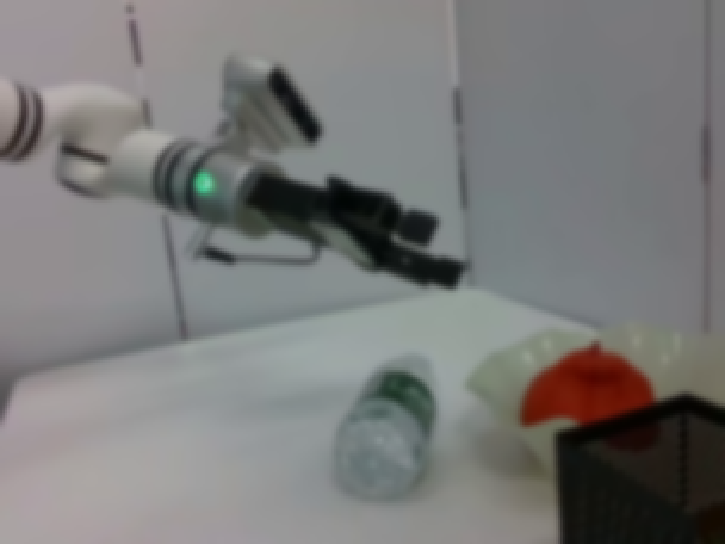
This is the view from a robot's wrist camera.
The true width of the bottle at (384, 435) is 0.059 metres.
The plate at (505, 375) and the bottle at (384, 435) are 0.123 metres apart.
